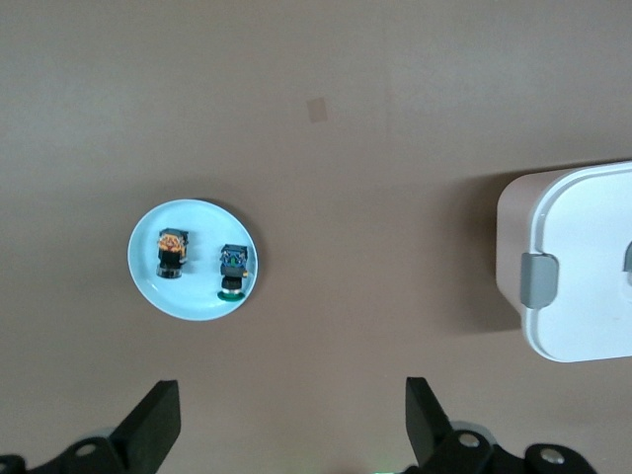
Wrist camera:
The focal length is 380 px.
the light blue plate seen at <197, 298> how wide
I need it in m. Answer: 0.185 meters
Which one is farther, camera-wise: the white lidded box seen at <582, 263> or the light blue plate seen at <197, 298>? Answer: It's the light blue plate.
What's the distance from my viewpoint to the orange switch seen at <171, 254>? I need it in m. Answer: The orange switch seen at <171, 254> sits about 0.527 meters away.
